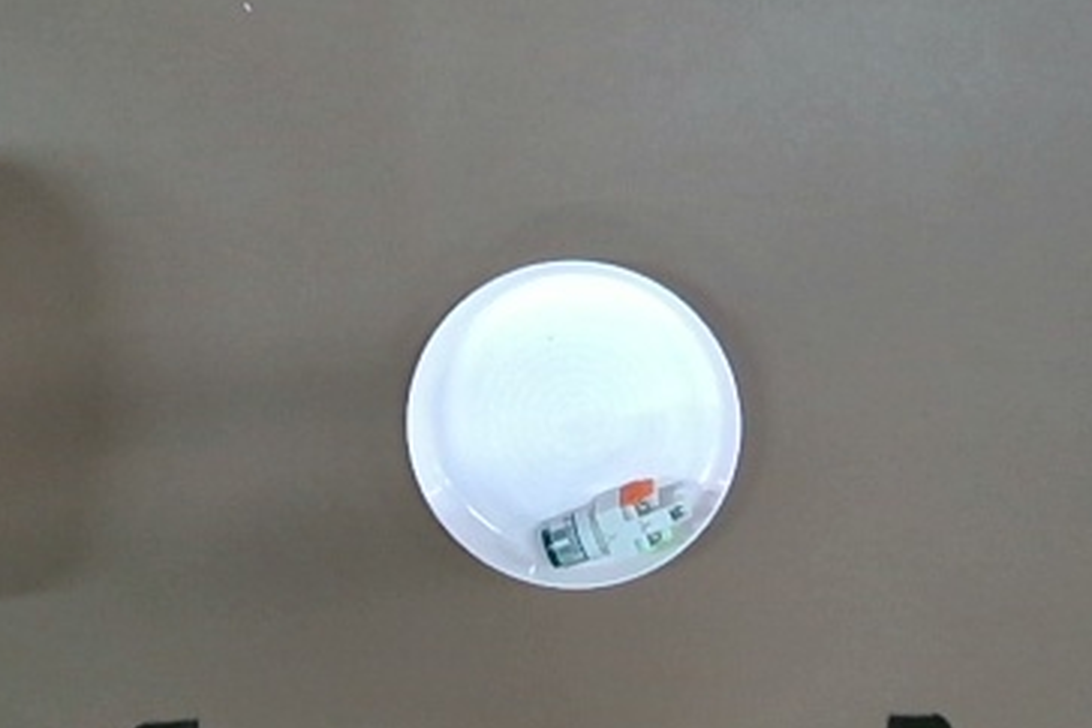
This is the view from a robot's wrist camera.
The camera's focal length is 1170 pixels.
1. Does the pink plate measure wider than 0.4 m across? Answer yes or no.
No
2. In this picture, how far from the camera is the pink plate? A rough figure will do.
Somewhere near 0.65 m.
